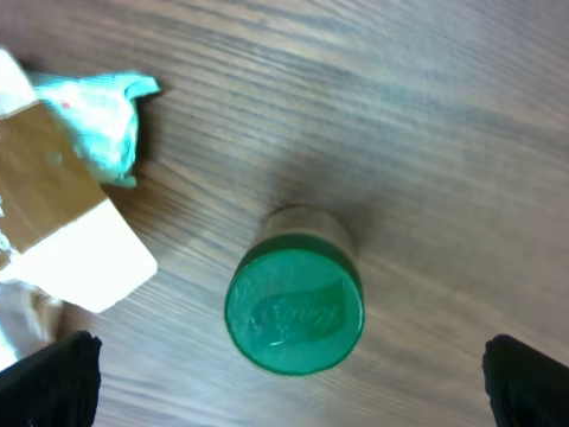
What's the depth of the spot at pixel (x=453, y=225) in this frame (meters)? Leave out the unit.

0.245

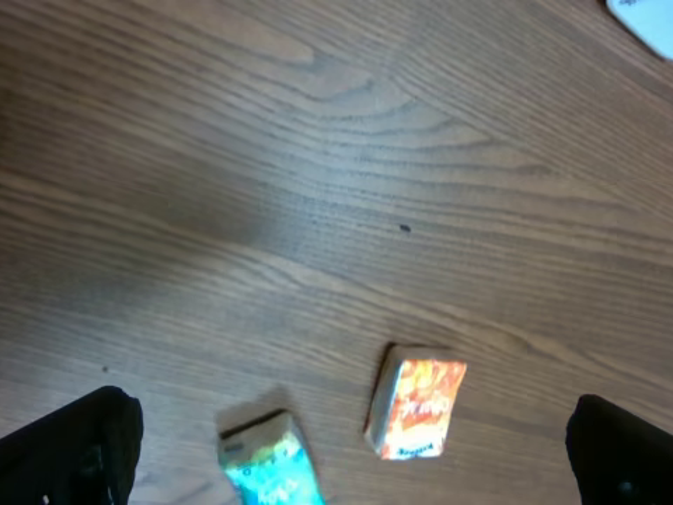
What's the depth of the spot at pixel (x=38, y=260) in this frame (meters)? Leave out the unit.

0.250

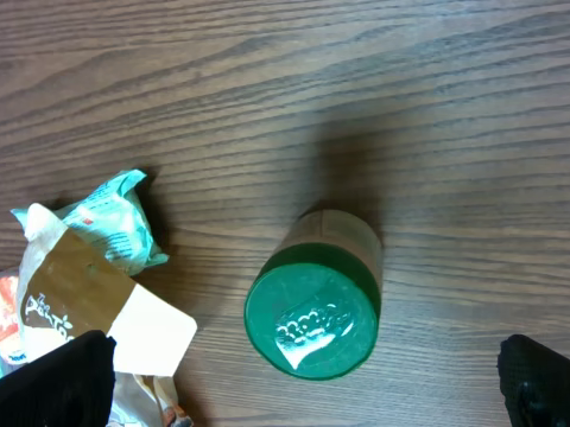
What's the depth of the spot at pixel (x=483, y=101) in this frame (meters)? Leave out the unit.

0.209

